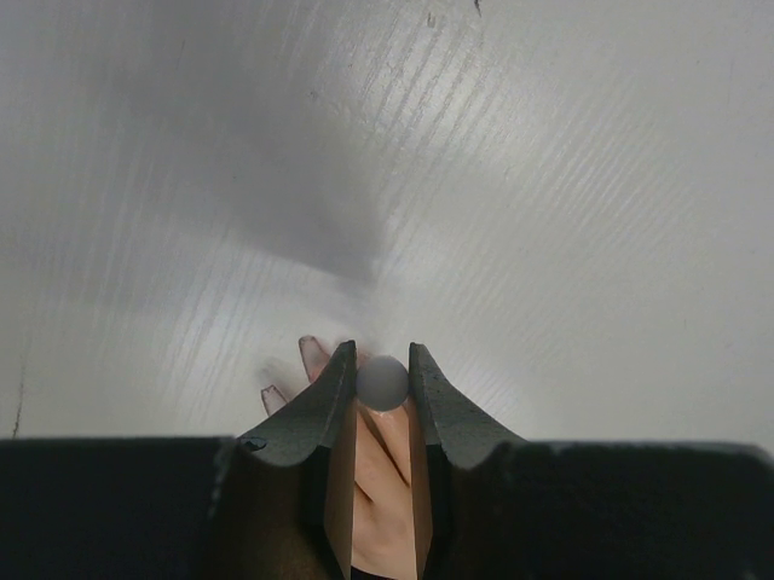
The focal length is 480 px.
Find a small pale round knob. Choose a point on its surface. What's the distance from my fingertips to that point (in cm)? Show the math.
Where the fingertips would meet: at (384, 352), depth ≈ 14.9 cm
Small pale round knob: at (383, 381), depth ≈ 12.6 cm
Ahead = object depth - fingertip depth = 12.6 - 14.9 = -2.3 cm
Right of the fingertips ≈ 0.0 cm
Down from the fingertips ≈ 0.5 cm
Straight-line distance = sqrt(ahead^2 + right^2 + down^2) = sqrt((-2.3)^2 + 0.0^2 + 0.5^2) = 2.4 cm
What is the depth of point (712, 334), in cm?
21.9
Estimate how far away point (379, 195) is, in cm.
14.7
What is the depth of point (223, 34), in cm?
11.4
